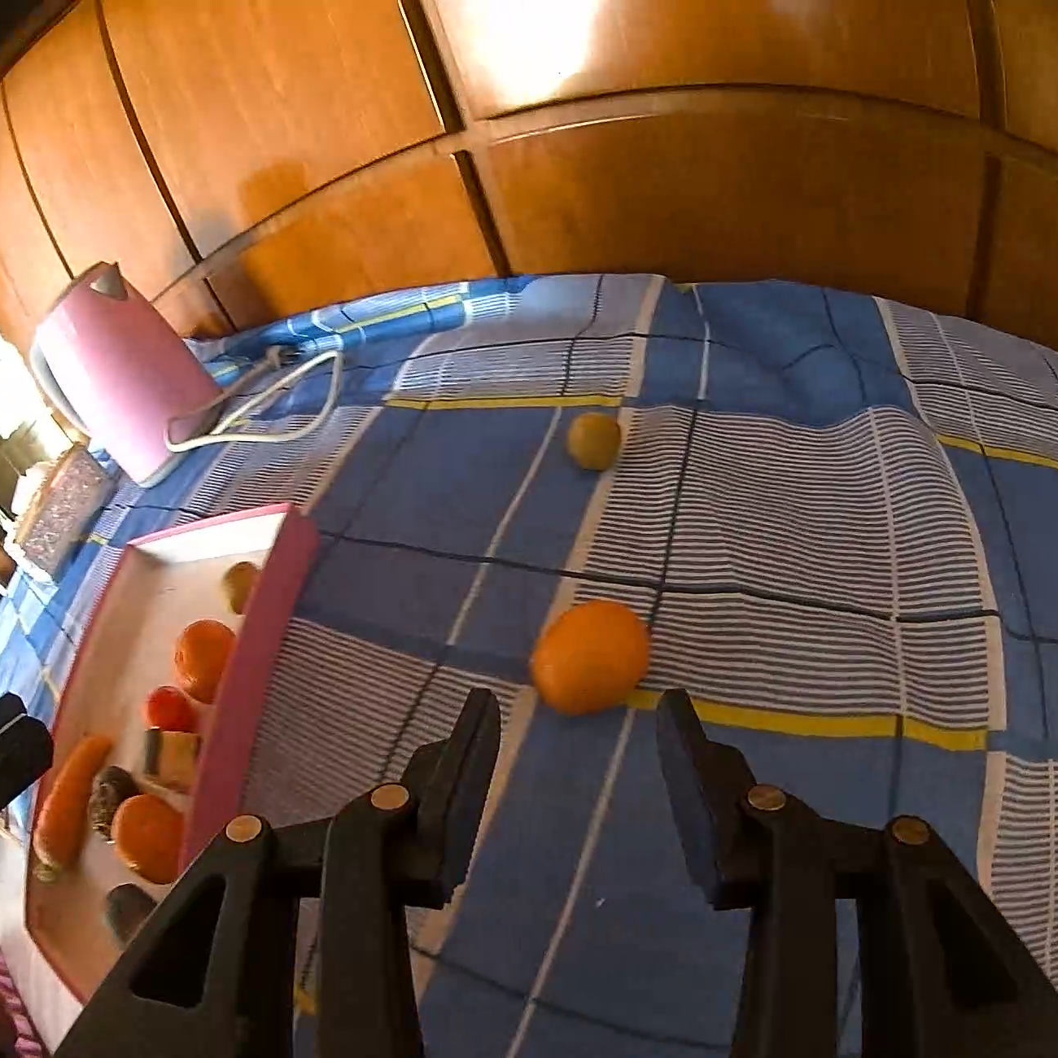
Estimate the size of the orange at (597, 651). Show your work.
Actual size ≈ 4.0 cm
Edges: (547, 701), (635, 614)
Apparent size = √((635 - 547)² + (701 - 614)²) = 124 px
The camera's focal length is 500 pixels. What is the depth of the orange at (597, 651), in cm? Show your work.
Distance = focal length × actual size / apparent size = 500 × 4.0 / 124 = 16.1 cm
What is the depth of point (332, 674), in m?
0.196
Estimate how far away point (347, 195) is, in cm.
31.7
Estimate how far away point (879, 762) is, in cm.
12.9
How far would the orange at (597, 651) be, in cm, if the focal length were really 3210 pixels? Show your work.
Distance = focal length × actual size / apparent size = 3210 × 4.0 / 124 = 103.5 cm
